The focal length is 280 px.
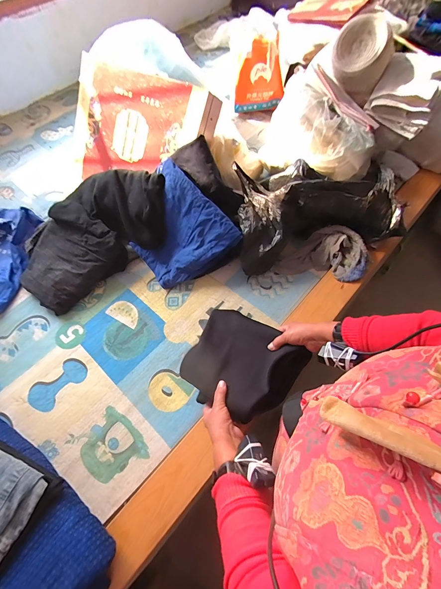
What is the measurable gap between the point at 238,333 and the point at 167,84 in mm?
730

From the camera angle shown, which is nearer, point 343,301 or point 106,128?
point 343,301

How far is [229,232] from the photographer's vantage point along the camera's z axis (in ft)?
2.474

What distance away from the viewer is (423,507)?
0.194 meters

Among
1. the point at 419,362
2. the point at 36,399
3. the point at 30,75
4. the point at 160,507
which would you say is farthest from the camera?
the point at 30,75

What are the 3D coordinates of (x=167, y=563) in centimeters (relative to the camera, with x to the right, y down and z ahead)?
(-22.2, 113.6, 118.4)

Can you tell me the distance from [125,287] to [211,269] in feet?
0.879

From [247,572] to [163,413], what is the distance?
403 millimetres

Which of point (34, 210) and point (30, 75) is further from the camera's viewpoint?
point (30, 75)

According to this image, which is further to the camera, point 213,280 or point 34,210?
point 34,210

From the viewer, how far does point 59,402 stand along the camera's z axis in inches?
27.29

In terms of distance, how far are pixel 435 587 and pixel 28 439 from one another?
2.524 feet

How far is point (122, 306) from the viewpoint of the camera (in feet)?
2.678

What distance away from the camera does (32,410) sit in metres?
0.686

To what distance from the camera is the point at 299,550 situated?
22.1cm

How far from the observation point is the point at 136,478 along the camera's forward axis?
60.6 centimetres

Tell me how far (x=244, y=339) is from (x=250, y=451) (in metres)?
0.274

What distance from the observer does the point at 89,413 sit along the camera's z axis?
67.6 centimetres

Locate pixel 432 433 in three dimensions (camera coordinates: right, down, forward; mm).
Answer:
(154, 101, 204)

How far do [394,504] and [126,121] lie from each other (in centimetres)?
106.8

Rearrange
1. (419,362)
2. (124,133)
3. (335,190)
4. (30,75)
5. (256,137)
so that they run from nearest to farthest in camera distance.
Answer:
(419,362)
(335,190)
(124,133)
(256,137)
(30,75)

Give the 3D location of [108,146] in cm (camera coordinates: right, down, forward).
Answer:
(-37.8, -50.1, 94.8)

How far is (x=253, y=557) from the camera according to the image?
31.4 centimetres
